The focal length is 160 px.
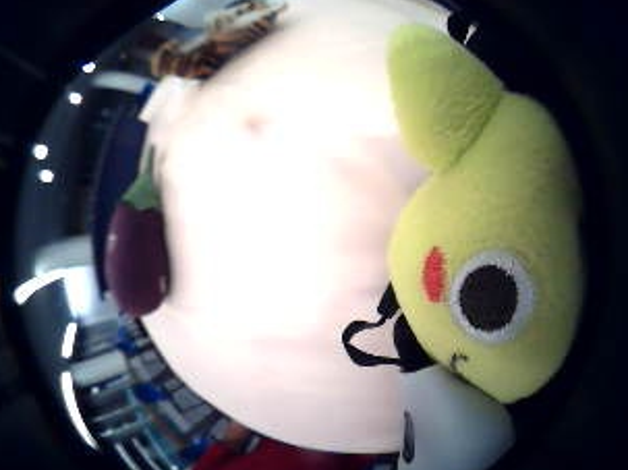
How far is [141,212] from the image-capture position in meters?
0.11

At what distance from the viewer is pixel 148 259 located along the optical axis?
0.11 metres

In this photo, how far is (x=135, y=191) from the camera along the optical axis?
110mm

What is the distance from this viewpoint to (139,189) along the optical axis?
113 mm

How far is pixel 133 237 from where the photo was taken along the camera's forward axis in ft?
0.30
